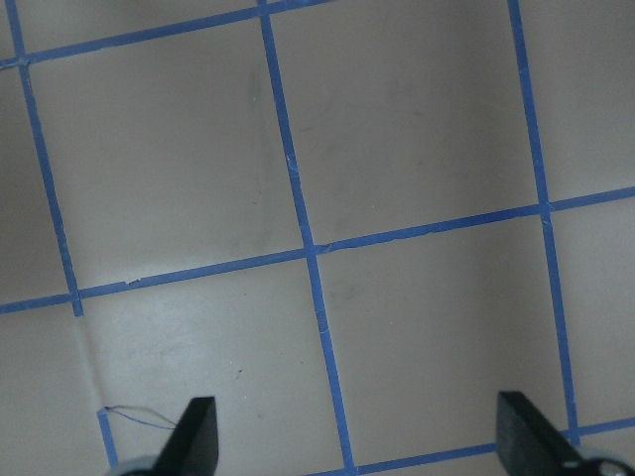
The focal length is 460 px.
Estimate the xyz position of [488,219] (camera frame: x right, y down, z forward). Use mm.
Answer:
(169, -18, 462)

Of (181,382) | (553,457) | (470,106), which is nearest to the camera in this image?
(553,457)

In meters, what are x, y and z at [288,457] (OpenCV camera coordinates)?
(-0.033, 0.233, 0.488)

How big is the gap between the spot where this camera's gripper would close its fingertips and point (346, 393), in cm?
33.7

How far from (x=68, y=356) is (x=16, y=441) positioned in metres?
0.11

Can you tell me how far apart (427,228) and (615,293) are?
8.04 inches

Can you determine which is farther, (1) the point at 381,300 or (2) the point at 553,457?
(1) the point at 381,300

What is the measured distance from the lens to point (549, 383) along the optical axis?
478mm

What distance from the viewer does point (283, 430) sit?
19.11 inches

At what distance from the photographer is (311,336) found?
47.5 centimetres

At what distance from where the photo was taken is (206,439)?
0.435 ft

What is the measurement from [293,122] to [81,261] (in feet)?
0.84

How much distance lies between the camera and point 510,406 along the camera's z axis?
0.442ft

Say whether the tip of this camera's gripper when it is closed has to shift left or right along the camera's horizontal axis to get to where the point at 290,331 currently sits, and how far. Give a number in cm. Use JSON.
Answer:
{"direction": "left", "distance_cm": 4.2}

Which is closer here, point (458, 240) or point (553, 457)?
point (553, 457)

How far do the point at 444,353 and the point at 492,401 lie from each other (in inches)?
2.87

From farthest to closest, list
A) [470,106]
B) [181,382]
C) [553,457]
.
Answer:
[181,382] > [470,106] > [553,457]

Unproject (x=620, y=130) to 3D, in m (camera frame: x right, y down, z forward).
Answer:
(0.296, -0.106, 0.452)

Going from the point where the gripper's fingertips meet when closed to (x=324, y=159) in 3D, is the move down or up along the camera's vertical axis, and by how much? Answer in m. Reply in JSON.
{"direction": "up", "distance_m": 0.136}

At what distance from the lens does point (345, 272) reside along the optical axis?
468 millimetres

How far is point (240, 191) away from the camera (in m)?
0.46

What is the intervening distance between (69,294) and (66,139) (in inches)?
6.17

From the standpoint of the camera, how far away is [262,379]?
1.575ft

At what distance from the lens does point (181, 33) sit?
1.469 ft

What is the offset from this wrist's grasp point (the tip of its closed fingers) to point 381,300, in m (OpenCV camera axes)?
(0.051, 0.007, 0.311)

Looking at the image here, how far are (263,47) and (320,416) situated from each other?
0.38m

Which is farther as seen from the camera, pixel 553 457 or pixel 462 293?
pixel 462 293
